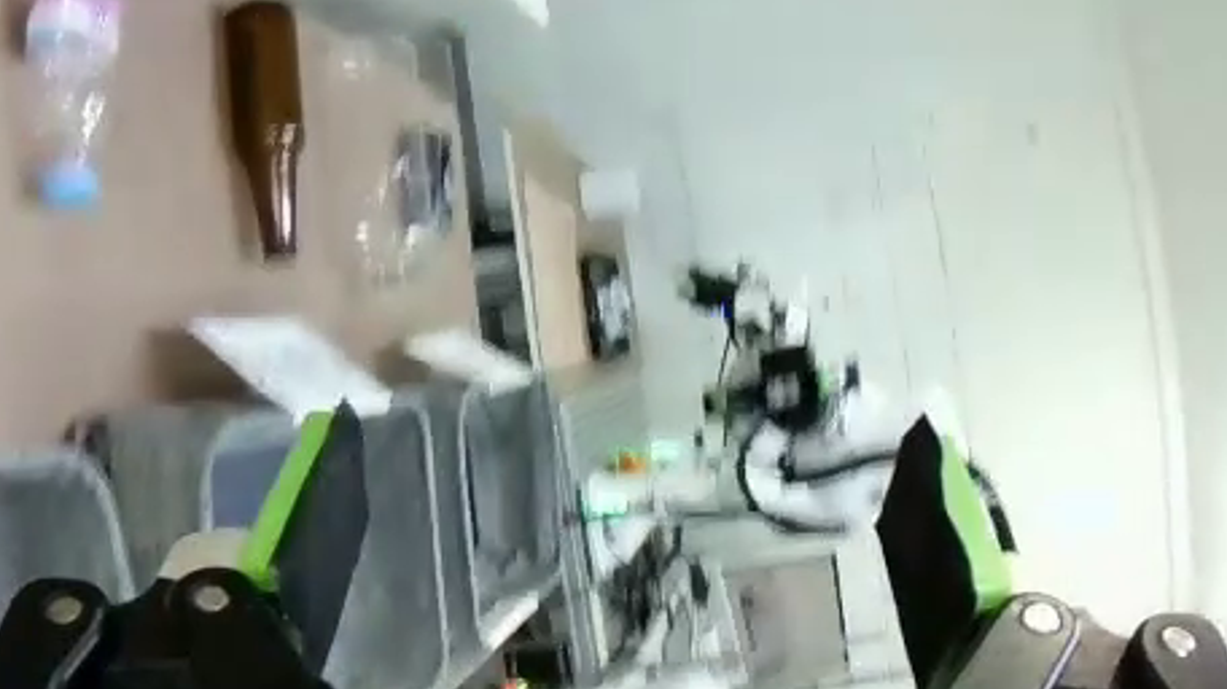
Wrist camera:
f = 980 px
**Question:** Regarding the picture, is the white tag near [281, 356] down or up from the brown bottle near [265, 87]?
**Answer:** down

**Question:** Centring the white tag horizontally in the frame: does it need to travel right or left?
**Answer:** right

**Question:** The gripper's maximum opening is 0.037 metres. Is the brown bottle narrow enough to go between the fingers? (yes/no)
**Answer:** no

